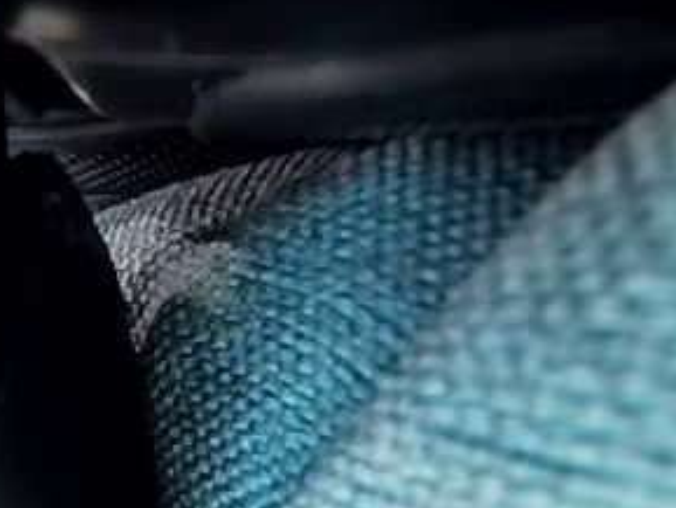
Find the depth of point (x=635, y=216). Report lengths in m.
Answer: 0.049 meters.
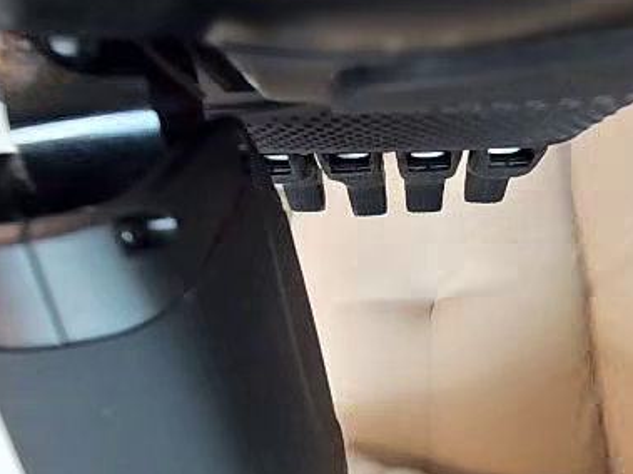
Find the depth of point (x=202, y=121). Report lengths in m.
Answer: 0.065 meters.
